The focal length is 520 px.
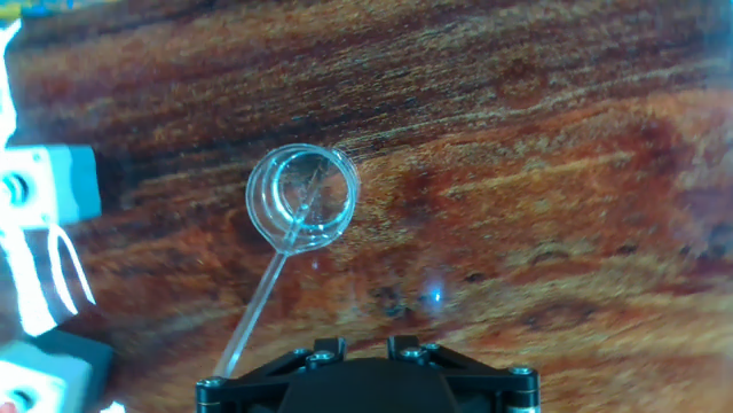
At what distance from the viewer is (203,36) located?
50.0 centimetres

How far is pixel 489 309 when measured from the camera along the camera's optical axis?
1.729ft

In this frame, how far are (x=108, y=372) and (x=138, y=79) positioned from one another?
0.997ft

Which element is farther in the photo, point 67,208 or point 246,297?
point 246,297

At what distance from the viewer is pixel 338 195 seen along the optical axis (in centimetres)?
50.1

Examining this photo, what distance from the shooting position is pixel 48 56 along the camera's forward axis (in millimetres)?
507

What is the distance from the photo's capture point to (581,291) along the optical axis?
0.522 m

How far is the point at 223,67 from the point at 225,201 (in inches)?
5.14

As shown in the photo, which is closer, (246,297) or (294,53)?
(294,53)

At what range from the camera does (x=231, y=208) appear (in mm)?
521

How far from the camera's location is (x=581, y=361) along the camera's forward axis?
1.745 ft

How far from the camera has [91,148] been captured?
0.515 m

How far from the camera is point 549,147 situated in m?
0.504

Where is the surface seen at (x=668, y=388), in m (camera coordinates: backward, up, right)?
(-0.533, -0.179, 0.306)

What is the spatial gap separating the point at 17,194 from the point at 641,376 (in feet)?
2.014

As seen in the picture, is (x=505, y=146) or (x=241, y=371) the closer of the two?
(x=505, y=146)

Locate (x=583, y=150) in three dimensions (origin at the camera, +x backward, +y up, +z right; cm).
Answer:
(-50.3, 6.1, 20.6)

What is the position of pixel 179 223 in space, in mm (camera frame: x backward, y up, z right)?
(-524, -9, -194)

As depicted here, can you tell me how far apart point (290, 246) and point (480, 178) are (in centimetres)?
20.5

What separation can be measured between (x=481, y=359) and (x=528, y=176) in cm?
19.2

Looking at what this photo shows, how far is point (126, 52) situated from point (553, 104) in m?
0.416
